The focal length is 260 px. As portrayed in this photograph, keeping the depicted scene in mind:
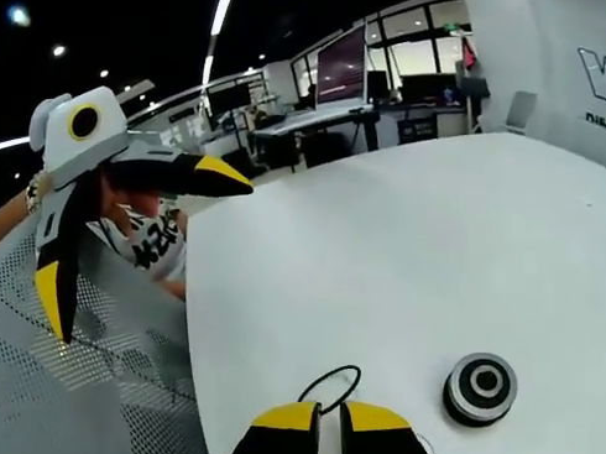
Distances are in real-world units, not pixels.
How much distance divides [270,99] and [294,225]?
12.658 ft

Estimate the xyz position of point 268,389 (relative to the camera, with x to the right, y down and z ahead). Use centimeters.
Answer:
(-2.5, 10.3, 14.4)

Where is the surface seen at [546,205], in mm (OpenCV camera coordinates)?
(351, -52, 260)

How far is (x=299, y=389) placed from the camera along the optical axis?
14.0 centimetres

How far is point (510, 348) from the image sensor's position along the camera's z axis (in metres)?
0.119

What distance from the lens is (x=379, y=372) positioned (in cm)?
13.7

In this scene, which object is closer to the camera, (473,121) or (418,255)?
(418,255)

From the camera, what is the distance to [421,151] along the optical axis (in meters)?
0.571

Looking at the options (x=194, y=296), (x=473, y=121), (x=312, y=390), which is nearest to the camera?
(x=312, y=390)

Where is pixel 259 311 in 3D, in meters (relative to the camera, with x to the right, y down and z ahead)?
(-0.039, 0.071, 0.213)

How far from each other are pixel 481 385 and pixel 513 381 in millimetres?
22

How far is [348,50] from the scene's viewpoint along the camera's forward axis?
1.874ft

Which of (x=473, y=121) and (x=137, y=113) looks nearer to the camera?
(x=473, y=121)

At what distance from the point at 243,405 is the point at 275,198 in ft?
1.159

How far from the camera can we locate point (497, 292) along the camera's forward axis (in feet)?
0.536

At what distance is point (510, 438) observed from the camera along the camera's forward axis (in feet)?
0.229

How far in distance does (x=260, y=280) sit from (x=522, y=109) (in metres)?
2.170

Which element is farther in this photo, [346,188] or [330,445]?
[346,188]

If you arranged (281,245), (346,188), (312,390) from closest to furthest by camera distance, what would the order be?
(312,390) → (281,245) → (346,188)

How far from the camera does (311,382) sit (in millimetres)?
142

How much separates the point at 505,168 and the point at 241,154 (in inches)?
130.16

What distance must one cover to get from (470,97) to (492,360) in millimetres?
2401

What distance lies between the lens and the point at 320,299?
8.19 inches
